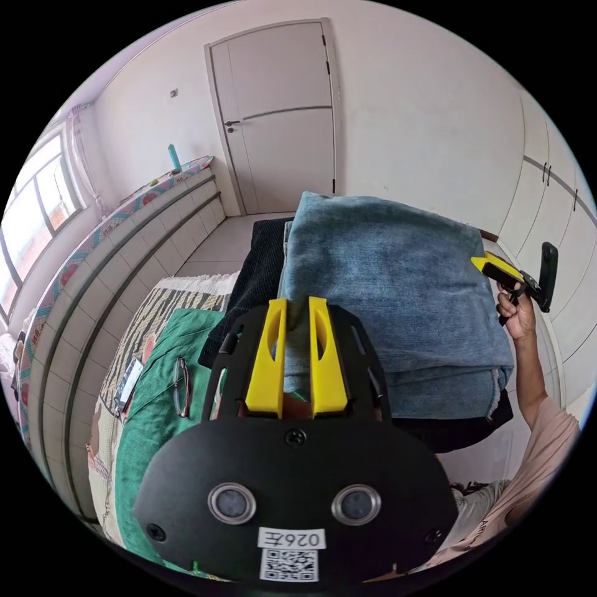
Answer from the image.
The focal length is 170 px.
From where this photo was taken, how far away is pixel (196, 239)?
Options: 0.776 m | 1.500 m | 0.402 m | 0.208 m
1.500 m
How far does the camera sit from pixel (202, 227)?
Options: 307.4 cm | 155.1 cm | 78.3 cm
155.1 cm
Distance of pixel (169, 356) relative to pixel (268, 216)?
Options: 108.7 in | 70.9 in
70.9 in
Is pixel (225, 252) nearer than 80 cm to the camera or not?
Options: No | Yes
No
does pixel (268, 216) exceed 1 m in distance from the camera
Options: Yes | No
Yes
